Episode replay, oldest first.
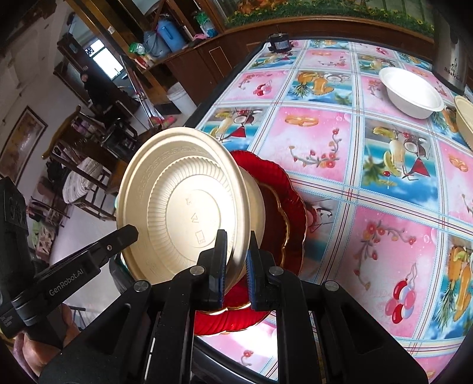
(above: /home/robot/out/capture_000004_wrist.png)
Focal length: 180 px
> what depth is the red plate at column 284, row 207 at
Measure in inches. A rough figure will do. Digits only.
6
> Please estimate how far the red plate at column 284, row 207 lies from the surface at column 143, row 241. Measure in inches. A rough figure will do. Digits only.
6
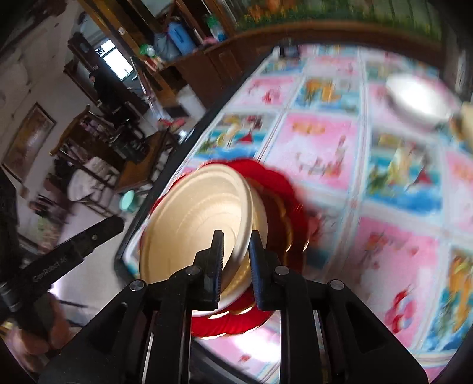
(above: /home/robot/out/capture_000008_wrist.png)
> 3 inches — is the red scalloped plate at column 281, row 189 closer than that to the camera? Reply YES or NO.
NO.
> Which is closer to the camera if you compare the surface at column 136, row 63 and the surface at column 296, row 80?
surface at column 296, row 80
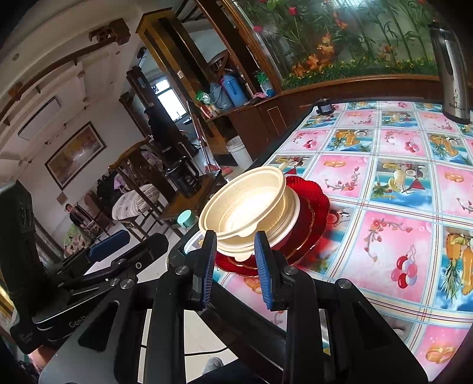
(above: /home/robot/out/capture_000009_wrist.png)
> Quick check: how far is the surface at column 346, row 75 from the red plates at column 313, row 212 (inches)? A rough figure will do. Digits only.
52
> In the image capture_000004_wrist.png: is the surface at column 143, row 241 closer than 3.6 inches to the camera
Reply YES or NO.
NO.
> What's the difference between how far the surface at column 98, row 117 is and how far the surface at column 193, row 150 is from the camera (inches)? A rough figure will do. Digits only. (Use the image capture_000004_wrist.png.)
94
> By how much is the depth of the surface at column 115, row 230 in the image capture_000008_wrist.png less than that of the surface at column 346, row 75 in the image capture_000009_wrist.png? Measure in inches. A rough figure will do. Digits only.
31
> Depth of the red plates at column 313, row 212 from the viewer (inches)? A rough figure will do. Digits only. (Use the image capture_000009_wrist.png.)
10
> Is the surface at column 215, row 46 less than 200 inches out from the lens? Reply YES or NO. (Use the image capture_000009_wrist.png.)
YES.
